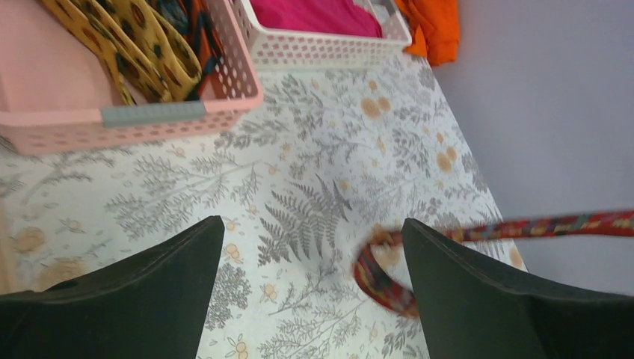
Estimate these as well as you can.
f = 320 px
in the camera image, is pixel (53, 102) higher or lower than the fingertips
higher
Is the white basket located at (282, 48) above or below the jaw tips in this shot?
above
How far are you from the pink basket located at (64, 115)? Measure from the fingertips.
20.2 centimeters
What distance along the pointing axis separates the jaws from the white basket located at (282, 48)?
30.7 centimeters
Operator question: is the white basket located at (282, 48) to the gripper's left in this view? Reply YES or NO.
YES
